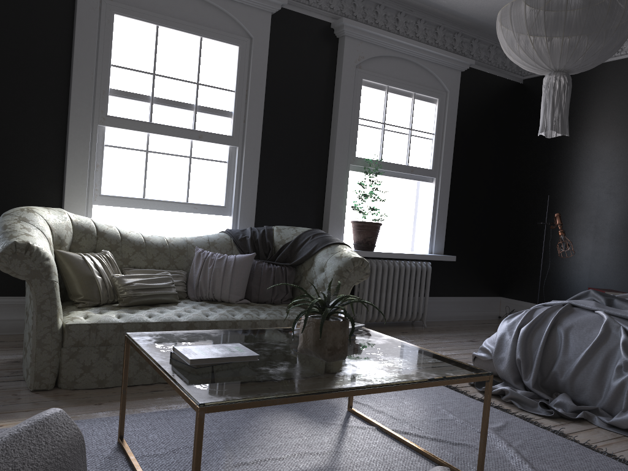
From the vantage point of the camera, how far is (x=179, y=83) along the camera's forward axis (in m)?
5.25

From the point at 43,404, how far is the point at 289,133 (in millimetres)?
3799

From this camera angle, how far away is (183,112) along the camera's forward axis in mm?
5293

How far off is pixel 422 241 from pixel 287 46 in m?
3.08

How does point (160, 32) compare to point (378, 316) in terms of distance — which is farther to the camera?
point (378, 316)

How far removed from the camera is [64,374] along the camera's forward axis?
11.4ft

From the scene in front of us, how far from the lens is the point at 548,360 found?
4177mm

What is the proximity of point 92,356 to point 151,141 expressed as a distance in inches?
94.6

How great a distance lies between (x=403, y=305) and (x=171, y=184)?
3089mm

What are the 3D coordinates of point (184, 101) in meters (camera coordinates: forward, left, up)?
(5.29, 1.26, 1.41)

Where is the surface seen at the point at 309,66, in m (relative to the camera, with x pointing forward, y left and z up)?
(6.07, 0.05, 2.01)

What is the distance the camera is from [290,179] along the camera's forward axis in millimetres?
6062

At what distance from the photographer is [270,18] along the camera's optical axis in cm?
563

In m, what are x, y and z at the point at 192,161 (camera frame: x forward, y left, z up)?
(5.44, 1.21, 0.85)

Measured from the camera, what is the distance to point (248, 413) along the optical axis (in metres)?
3.30

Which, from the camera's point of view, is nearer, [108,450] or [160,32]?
[108,450]

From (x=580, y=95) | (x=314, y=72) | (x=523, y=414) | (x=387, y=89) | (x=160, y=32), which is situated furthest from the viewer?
(x=580, y=95)

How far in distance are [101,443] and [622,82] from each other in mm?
6945

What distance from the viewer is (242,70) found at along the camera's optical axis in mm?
5548

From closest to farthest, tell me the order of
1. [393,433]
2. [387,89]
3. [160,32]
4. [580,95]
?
[393,433] < [160,32] < [387,89] < [580,95]

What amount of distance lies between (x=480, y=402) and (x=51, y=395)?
2.88m

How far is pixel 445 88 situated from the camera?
7.00 m

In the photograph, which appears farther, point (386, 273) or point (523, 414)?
point (386, 273)
